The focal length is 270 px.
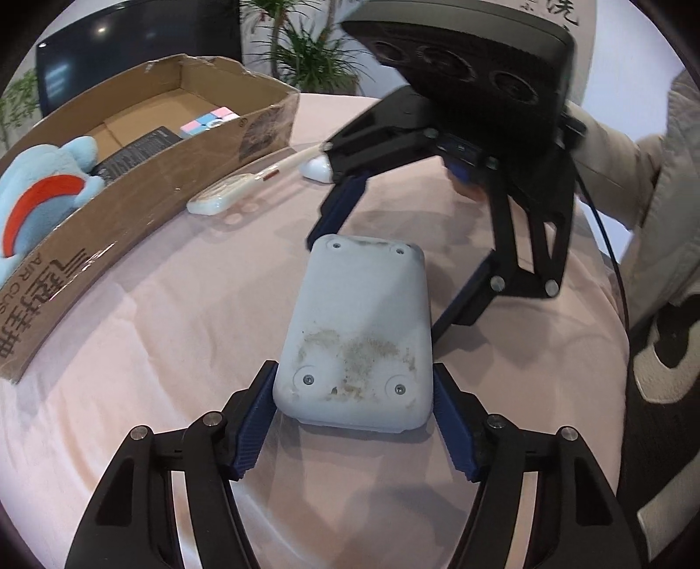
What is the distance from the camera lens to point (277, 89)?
252 millimetres

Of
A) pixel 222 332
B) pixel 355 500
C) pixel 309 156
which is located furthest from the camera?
pixel 309 156

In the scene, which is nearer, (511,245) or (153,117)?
(511,245)

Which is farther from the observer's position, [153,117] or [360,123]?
[153,117]

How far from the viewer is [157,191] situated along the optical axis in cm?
16.7

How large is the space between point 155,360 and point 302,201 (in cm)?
16.5

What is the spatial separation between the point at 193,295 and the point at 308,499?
0.435 ft

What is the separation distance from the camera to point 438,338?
0.432 ft

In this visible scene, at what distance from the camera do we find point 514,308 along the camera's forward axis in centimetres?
15.7

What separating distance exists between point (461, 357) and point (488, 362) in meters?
0.017

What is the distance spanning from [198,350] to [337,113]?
0.509 m

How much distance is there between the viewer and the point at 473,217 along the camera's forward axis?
0.720ft

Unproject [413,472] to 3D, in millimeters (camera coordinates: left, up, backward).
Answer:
(-28, -75, -97)

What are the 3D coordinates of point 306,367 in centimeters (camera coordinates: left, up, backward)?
(1.7, -2.8, -10.4)

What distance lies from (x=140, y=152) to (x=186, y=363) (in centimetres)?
22.4

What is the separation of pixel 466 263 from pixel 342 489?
0.162m

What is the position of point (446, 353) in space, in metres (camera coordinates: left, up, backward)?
(-0.053, -0.030, -0.137)

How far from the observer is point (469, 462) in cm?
6.1

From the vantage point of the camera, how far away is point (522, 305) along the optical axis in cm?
16.0

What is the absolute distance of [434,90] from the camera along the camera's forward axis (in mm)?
97

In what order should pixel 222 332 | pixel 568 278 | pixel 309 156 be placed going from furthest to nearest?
pixel 309 156 → pixel 568 278 → pixel 222 332

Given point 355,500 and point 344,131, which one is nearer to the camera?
point 355,500

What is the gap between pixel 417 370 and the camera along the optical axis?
0.102 m
